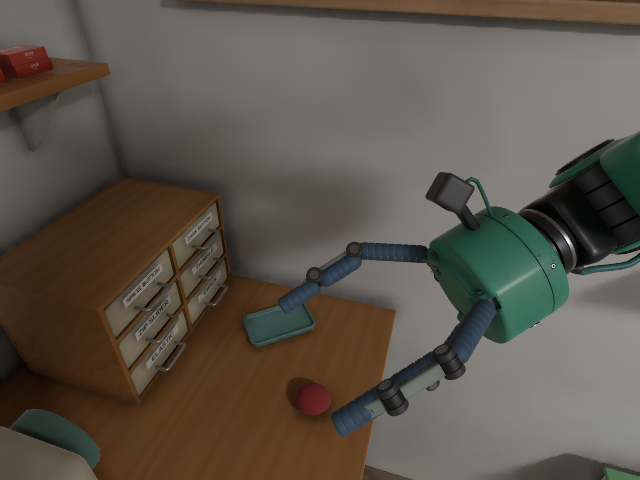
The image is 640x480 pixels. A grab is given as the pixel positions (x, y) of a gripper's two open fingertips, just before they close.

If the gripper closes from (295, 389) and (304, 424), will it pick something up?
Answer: Yes

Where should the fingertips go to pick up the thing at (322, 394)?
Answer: [[289, 404], [336, 404]]

